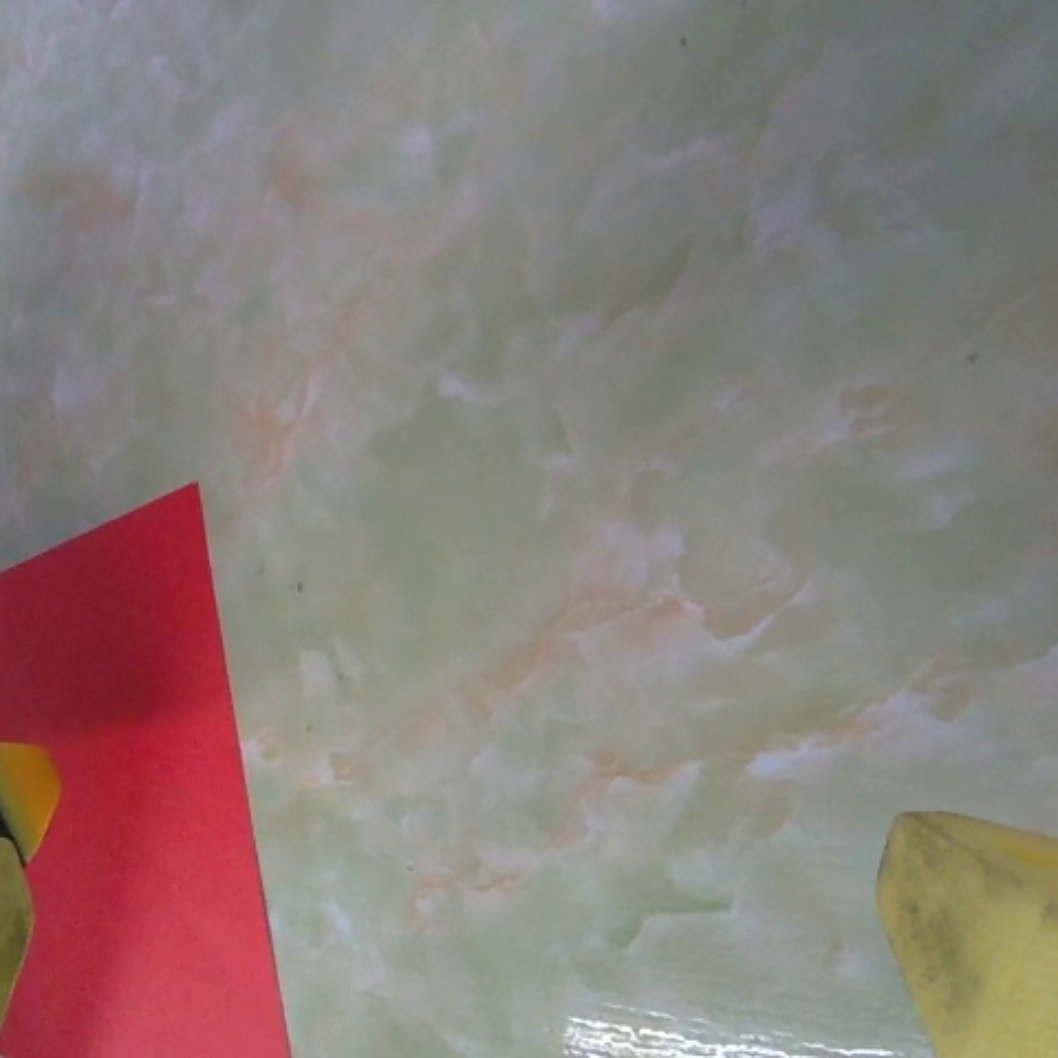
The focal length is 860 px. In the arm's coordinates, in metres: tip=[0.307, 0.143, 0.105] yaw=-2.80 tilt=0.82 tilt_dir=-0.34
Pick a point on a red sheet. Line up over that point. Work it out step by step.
Red sheet: at (87, 649)
Where the gripper would land: (756, 732)
Offset right in the image ~ -0.241 m
Offset up in the image ~ 0.007 m
Image right, in the arm's axes = (cos(yaw), sin(yaw)) = (cos(-2.80), sin(-2.80)) = (-0.942, -0.335)
Image up, in the arm's axes = (-sin(yaw), cos(yaw)) = (0.335, -0.942)
Move = offset right * image right + offset up * image up = -0.241 * (-0.942, -0.335) + 0.007 * (0.335, -0.942) = (0.229, 0.074) m
New position = tip + move = (0.307, 0.143) + (0.229, 0.074) = (0.536, 0.217) m
Length of the move = sqrt(0.229**2 + 0.074**2) = 0.241 m
Lined up before the move (within 0.02 m)? 0.241 >= 0.02, so no
